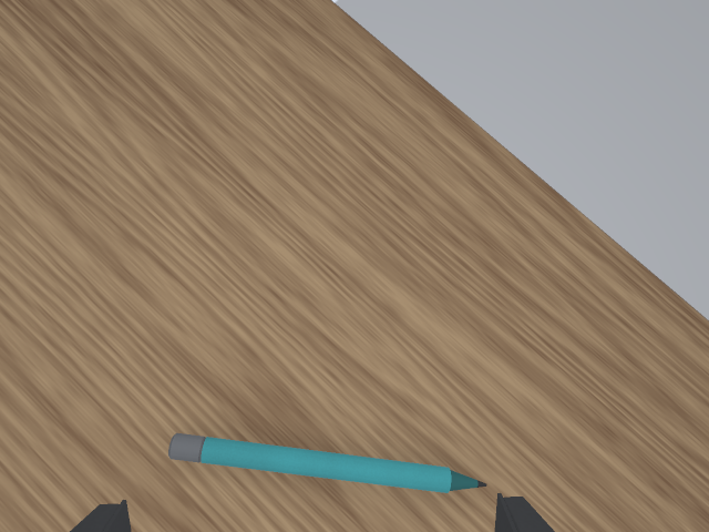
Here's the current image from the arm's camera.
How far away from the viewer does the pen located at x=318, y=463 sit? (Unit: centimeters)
Estimated at 21 centimeters.
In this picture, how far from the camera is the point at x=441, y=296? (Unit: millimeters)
It's 244 millimeters away.
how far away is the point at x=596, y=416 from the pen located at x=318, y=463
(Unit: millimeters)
Best guess: 134 millimeters.
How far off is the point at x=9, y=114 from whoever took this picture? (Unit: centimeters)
Roughly 25 centimeters from the viewpoint.
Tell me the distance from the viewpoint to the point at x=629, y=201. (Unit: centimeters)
131 centimeters, roughly.
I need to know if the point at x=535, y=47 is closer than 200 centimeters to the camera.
yep
